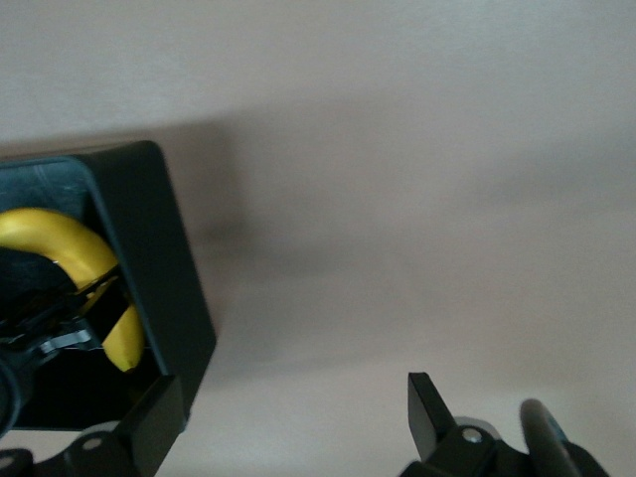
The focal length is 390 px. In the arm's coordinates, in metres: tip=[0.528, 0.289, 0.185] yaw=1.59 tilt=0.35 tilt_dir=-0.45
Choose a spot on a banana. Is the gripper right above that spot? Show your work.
Banana: pixel (45, 233)
Where the gripper would land: (340, 223)
Offset right in the image: about -0.196 m
Offset up in the image: about 0.018 m, after correcting for the viewing angle (in raw pixels, the point is below the landing spot)
Image right, in the arm's axes = (cos(yaw), sin(yaw)) = (cos(1.59), sin(1.59)) = (-0.019, 1.000)
Image up, in the arm's axes = (-sin(yaw), cos(yaw)) = (-1.000, -0.019)
Move = offset right * image right + offset up * image up = -0.196 * (-0.019, 1.000) + 0.018 * (-1.000, -0.019) = (-0.014, -0.196) m
New position = tip + move = (0.528, 0.289) + (-0.014, -0.196) = (0.514, 0.093) m
Distance to move = sqrt((-0.014)^2 + (-0.196)^2) = 0.196 m
Lined up (within 0.02 m)? 0.196 >= 0.02, so no
